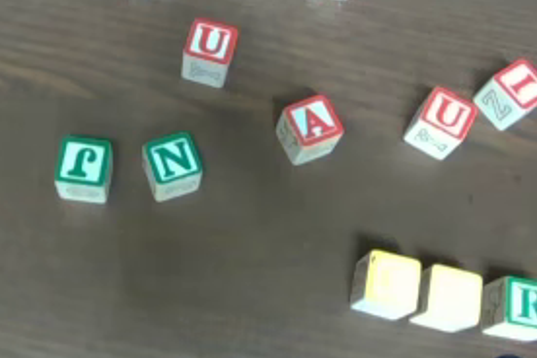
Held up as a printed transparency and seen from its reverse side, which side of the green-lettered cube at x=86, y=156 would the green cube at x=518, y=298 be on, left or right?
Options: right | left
left
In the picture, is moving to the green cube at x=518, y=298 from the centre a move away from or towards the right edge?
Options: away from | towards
towards
